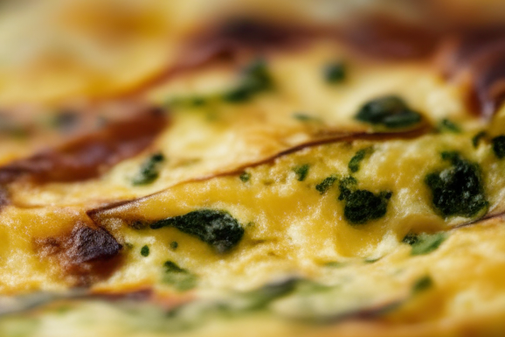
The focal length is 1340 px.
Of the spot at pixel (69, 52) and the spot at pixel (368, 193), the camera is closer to the spot at pixel (368, 193).
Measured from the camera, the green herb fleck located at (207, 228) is 175 mm away.
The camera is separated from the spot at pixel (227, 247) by 174 mm.
